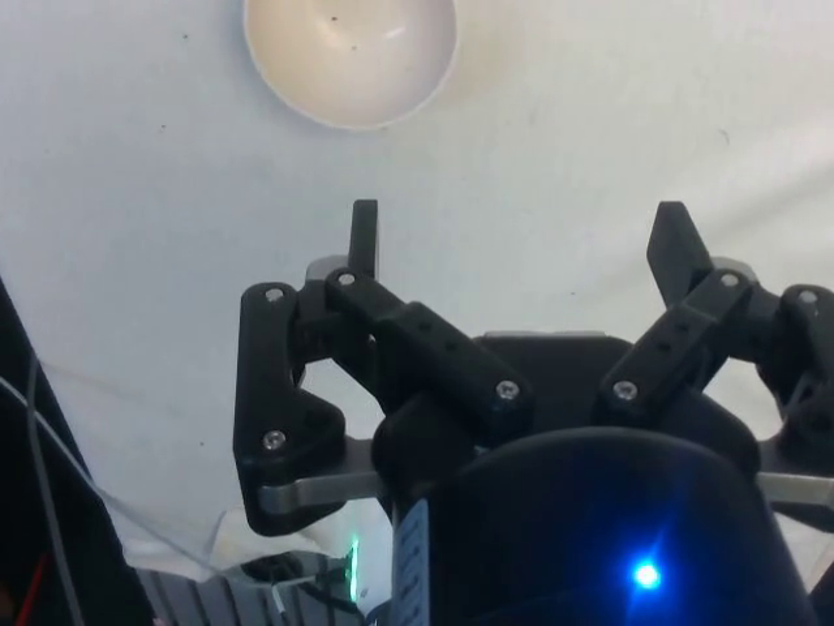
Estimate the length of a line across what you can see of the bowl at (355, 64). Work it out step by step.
True size ≈ 11.1 cm
Opposite edges: (257, 65), (451, 65)
Size in the image = 451 − 257 = 194 px
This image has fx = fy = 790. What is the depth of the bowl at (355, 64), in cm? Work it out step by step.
Distance from the camera = focal length × true size ÷ size in the image = 790 × 11.1 ÷ 194 = 45.2 cm
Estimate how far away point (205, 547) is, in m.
0.91
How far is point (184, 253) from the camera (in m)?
0.62
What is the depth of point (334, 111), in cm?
48.6
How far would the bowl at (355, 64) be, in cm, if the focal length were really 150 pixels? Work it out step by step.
Distance from the camera = focal length × true size ÷ size in the image = 150 × 11.1 ÷ 194 = 8.6 cm
